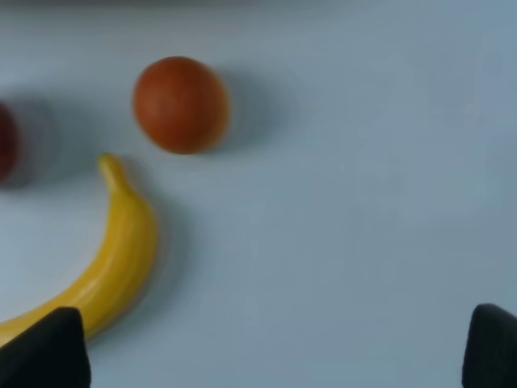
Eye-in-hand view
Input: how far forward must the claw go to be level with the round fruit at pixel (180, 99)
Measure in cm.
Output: 22.9cm
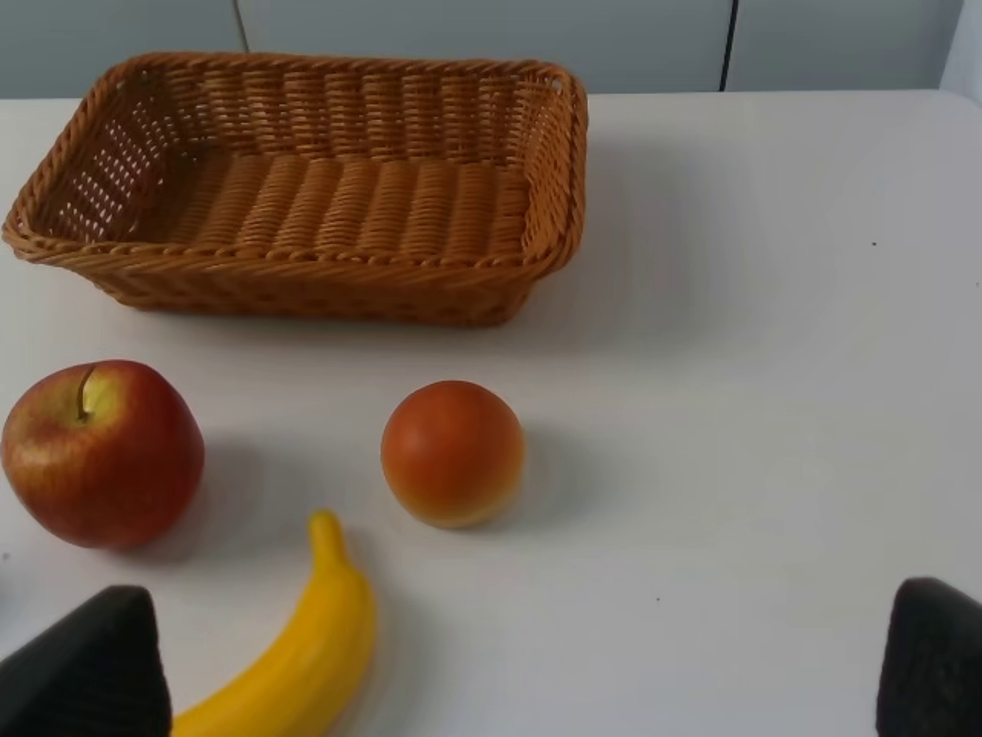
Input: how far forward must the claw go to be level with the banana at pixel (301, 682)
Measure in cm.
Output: 18.0cm
